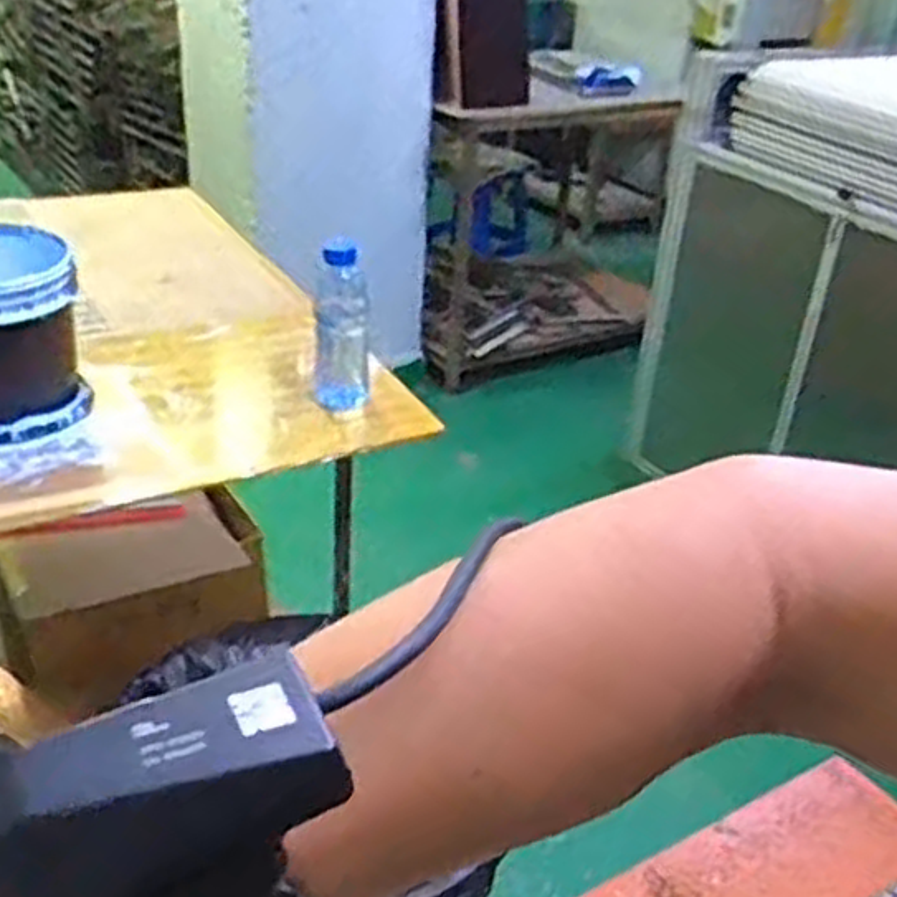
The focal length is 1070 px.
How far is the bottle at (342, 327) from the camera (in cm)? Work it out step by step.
Opposite edges: (342, 240), (342, 414)
Actual span: about 22.3 cm
Span in pixels = 414 - 240 = 174 px
Depth = focal length * actual span / span in pixels = 1070 * 22.3 / 174 = 137.1 cm
